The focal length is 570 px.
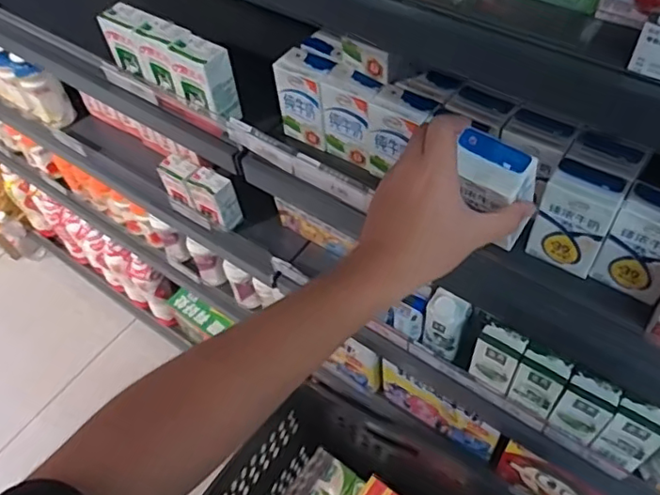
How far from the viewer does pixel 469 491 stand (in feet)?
3.437

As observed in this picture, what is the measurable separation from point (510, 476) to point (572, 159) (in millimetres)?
615

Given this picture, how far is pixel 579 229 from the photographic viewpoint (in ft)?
1.706

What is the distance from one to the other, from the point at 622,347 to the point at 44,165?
4.374 ft

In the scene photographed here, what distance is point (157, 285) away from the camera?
4.790 feet

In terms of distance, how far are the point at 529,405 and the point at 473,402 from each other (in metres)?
0.187

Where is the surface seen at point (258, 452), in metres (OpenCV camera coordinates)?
(-0.132, 0.381, 1.096)

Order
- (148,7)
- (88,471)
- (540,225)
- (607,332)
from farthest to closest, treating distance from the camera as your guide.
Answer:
(148,7)
(607,332)
(540,225)
(88,471)

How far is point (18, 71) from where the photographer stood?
108.2 cm

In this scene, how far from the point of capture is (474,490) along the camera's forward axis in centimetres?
104.2

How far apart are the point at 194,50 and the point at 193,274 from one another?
2.292ft

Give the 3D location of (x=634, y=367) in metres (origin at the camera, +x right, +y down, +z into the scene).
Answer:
(0.385, 0.151, 0.715)

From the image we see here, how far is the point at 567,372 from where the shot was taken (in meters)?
0.650

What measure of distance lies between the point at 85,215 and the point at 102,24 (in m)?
0.795

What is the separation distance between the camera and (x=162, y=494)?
388mm

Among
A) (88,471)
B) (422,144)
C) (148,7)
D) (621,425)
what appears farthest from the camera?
(148,7)

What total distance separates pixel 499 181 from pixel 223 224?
1.994 feet

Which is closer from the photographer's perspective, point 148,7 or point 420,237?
point 420,237

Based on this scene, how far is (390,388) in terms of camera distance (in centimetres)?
105.8

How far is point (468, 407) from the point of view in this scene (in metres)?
0.908

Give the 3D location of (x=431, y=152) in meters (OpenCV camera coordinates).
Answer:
(0.075, -0.070, 0.415)

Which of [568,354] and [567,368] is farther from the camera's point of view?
[568,354]

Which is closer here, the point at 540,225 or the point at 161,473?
the point at 161,473
